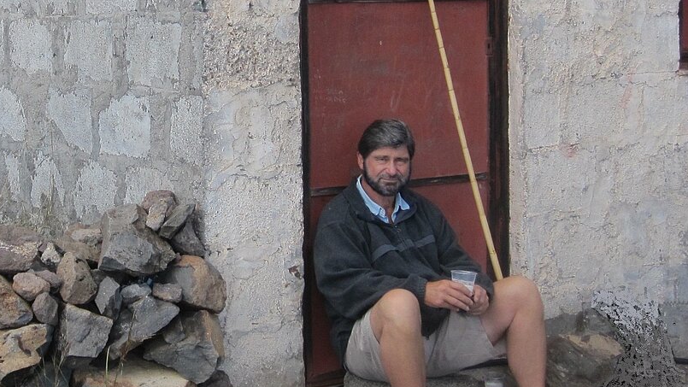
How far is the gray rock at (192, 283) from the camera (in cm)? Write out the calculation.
Endpoints: (174, 263), (222, 310)
Physical span ≈ 24.0 cm
Span in pixels = √((222 − 174)² + (310 − 263)²) = 67 px
Focal length ≈ 1140 px
Depth = focal length × physical span / span in pixels = 1140 × 24.0 / 67 = 408.4 cm
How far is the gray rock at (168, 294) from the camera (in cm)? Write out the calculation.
Endpoints: (151, 289), (182, 295)
Physical span ≈ 10.9 cm
Span in pixels = √((182 − 151)² + (295 − 289)²) = 32 px
Depth = focal length × physical span / span in pixels = 1140 × 10.9 / 32 = 388.3 cm
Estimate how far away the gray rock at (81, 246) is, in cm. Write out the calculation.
Endpoints: (55, 243), (102, 243)
Physical span ≈ 17.1 cm
Span in pixels = 102 − 55 = 47 px
Depth = focal length × physical span / span in pixels = 1140 × 17.1 / 47 = 414.8 cm
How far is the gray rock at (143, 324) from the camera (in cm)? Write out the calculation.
Endpoints: (107, 355), (178, 305)
Physical span ≈ 30.1 cm
Span in pixels = √((178 − 107)² + (355 − 305)²) = 87 px
Depth = focal length × physical span / span in pixels = 1140 × 30.1 / 87 = 394.4 cm
